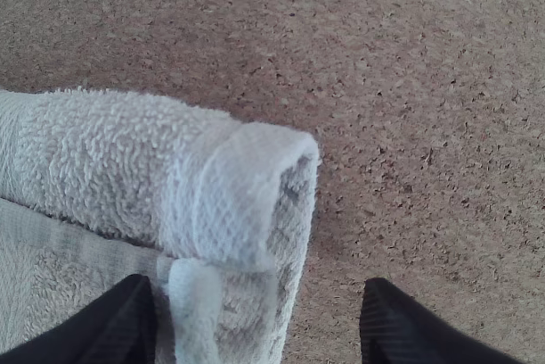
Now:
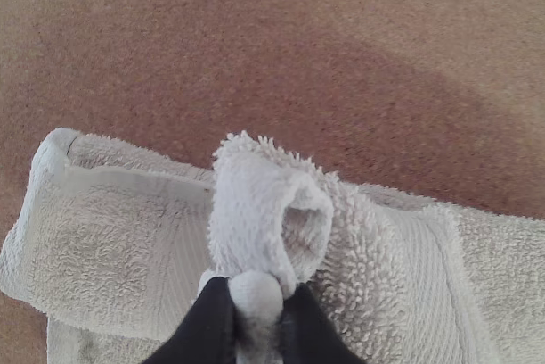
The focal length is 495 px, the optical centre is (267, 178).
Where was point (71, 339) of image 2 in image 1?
out of view
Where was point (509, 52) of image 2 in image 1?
out of view
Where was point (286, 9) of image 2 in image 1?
out of view
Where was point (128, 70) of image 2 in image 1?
out of view
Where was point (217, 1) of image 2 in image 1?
out of view
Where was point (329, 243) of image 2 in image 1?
out of view
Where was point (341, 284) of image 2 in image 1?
out of view
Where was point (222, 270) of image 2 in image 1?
moved
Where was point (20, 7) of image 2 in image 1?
out of view
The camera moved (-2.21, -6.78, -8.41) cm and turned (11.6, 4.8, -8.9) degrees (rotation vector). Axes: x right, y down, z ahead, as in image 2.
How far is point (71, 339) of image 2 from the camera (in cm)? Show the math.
Match in image 1: out of view, so can't triangulate
Depth by eye ≈ 18.8 cm
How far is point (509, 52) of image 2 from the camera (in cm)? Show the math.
Match in image 1: out of view, so can't triangulate
Depth by eye ≈ 19.6 cm
